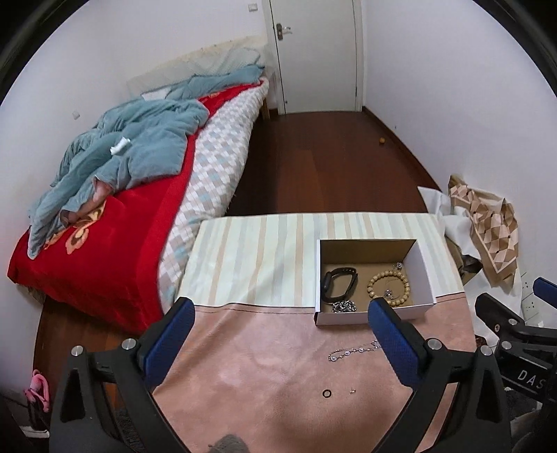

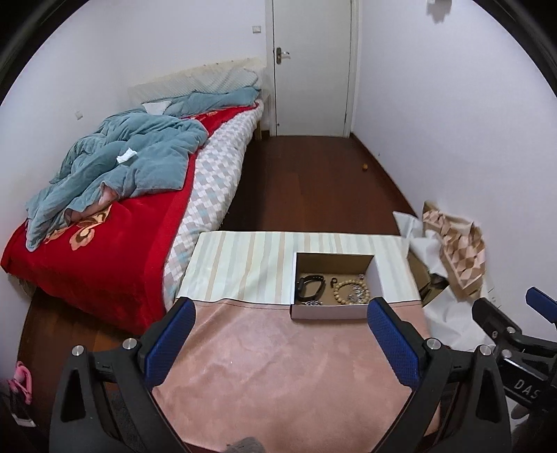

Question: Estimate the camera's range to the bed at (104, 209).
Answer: The distance from the camera to the bed at (104, 209) is 61.4 cm.

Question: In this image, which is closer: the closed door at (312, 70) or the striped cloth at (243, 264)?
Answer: Of the closed door at (312, 70) and the striped cloth at (243, 264), the one in front from the camera's view is the striped cloth.

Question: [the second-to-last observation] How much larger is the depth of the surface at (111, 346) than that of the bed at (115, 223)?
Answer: The depth of the surface at (111, 346) exceeds that of the bed at (115, 223) by 25.0 cm.

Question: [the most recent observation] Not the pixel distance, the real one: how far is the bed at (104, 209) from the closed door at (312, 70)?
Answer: Going straight from the bed at (104, 209) to the closed door at (312, 70) covers 220.5 cm.

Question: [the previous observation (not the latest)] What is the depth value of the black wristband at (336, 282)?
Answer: The estimated depth of the black wristband at (336, 282) from the camera is 36.0 cm.

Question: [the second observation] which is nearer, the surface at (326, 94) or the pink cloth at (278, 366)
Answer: Between the surface at (326, 94) and the pink cloth at (278, 366), the one that comes first in depth is the pink cloth at (278, 366).

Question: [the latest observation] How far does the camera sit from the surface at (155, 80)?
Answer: From the look of it, the surface at (155, 80) is 156.2 cm from the camera.

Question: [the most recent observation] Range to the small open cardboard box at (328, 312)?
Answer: The small open cardboard box at (328, 312) sits 37.6 cm from the camera.

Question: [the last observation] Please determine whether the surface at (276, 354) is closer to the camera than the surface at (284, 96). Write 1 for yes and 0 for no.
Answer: 1

